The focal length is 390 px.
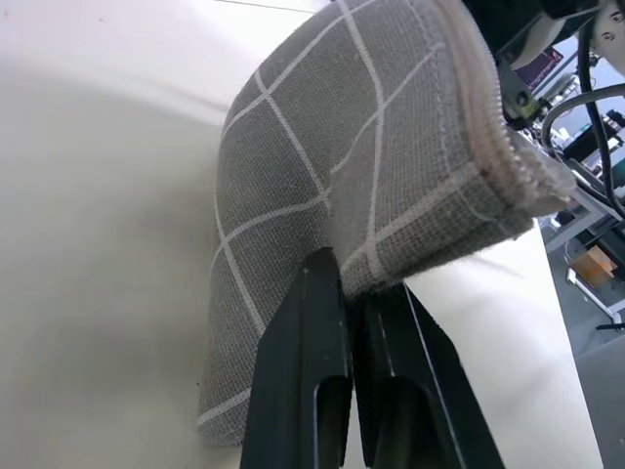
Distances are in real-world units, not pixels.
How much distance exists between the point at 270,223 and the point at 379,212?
48 mm

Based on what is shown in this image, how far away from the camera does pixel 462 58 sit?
6.9 cm

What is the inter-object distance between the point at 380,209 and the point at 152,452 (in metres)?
0.075

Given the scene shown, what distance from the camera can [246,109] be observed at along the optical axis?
129 mm

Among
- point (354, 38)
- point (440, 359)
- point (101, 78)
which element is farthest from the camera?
point (101, 78)

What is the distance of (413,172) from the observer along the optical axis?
6.5 cm

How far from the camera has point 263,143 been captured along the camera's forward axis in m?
0.119

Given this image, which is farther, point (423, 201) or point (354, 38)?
point (354, 38)

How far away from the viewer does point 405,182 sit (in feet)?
0.214

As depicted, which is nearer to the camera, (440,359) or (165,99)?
(440,359)

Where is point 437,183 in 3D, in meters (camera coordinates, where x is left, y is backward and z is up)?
(-0.020, -0.060, 0.008)

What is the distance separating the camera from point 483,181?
0.186 ft

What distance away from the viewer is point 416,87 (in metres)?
0.075

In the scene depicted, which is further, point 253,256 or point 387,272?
point 253,256

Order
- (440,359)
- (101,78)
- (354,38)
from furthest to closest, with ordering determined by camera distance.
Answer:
(101,78) > (354,38) > (440,359)

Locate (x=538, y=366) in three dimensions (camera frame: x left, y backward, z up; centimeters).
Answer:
(-12.0, -20.0, -6.9)

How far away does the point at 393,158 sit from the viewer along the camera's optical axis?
7.1cm

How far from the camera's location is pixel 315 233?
4.08 inches

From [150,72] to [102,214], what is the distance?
0.097 metres

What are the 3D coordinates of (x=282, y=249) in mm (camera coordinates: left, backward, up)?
(8, -104, -4)

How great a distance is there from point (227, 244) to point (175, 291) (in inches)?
0.77

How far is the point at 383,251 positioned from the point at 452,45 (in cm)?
4.2

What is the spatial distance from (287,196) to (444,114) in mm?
55
